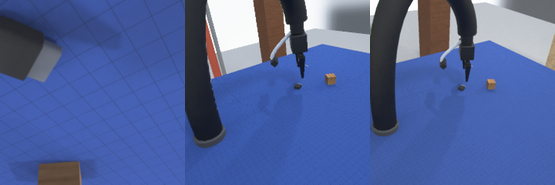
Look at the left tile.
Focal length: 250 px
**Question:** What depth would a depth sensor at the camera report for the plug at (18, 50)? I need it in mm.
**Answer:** Around 116 millimeters

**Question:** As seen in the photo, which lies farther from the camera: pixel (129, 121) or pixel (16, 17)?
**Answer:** Pixel (129, 121)

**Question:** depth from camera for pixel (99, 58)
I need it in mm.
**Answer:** Around 139 millimeters

